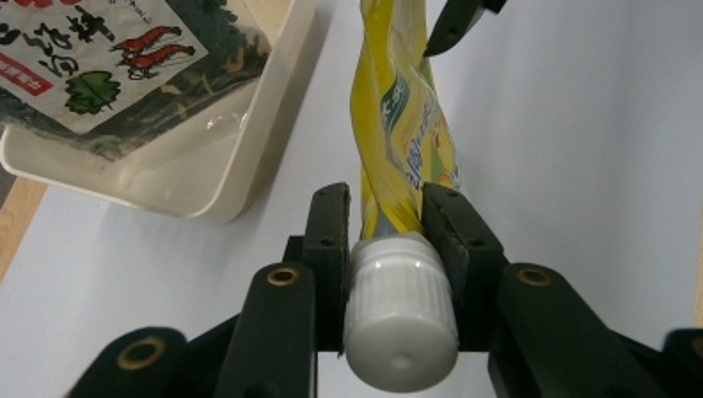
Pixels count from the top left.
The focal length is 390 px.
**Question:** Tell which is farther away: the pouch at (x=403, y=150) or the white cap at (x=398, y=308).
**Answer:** The pouch.

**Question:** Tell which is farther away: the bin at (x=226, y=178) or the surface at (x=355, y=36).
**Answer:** The surface at (x=355, y=36).

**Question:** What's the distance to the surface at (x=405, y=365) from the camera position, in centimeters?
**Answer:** 7.5cm.

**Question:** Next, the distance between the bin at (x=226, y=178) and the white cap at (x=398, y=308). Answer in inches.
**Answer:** 8.1in.

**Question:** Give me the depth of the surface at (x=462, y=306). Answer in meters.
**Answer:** 0.079m.

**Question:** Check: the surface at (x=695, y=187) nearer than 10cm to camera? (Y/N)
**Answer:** N.

